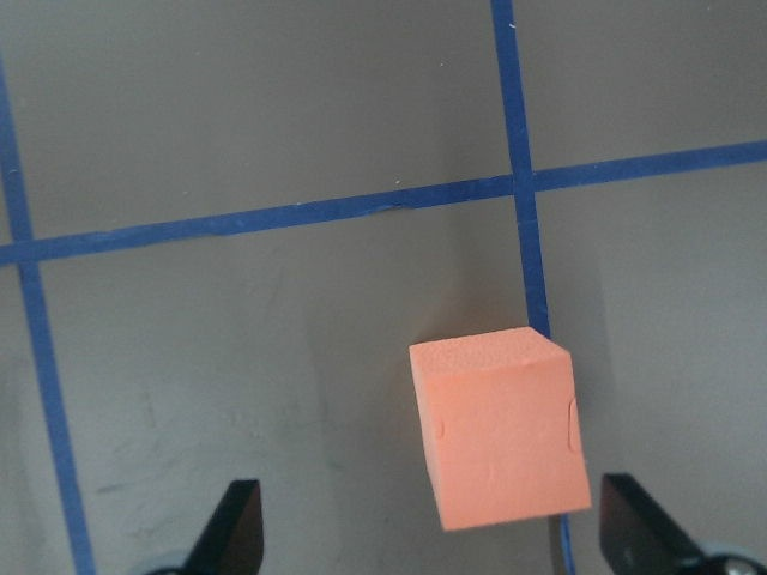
<question>find the forward offset of the orange block from the fingertips along the approach axis
Tell me briefly.</question>
<answer>That'd be 0.051 m.</answer>
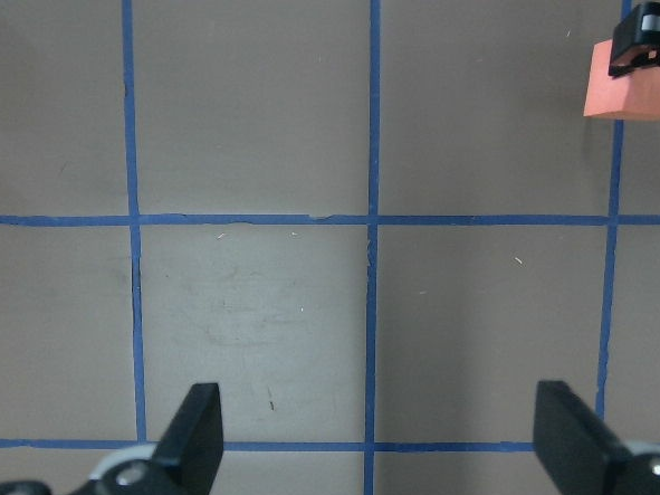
<question>find the forward offset of the orange block from the fingertips along the approach axis
Tell me briefly.</question>
<answer>That'd be 0.288 m.</answer>
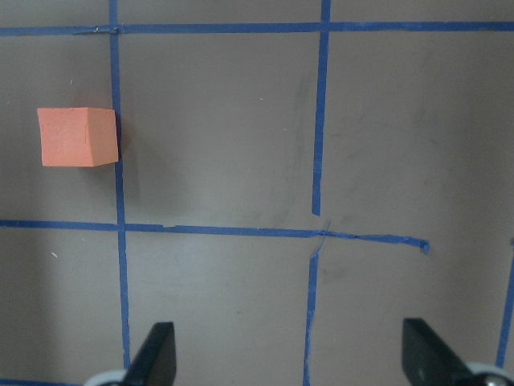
<question>find the forward offset of the orange block from the fingertips along the approach axis
Tell me briefly.</question>
<answer>That'd be 0.242 m.</answer>
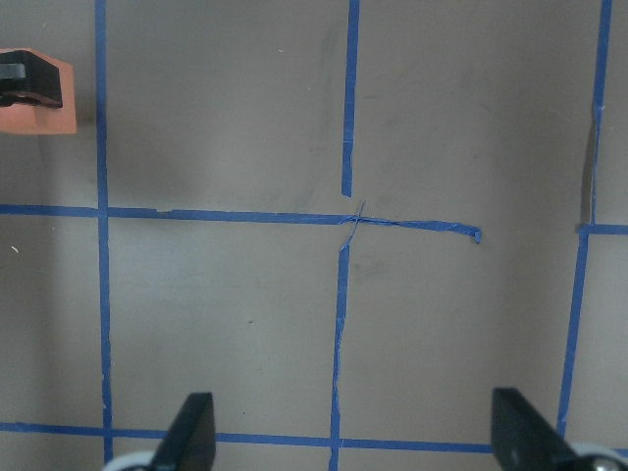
<question>find the forward offset of the orange block from the fingertips along the approach axis
Tell me briefly.</question>
<answer>That'd be 0.235 m.</answer>
